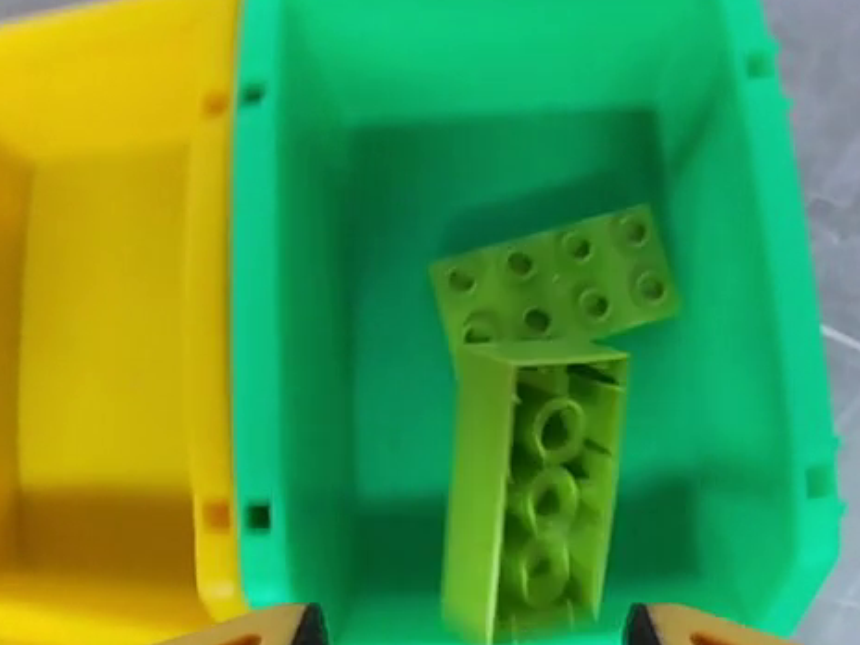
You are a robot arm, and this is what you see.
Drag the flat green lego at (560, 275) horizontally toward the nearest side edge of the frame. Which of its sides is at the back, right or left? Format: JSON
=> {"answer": "left"}
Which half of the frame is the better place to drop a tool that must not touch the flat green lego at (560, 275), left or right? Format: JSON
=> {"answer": "left"}
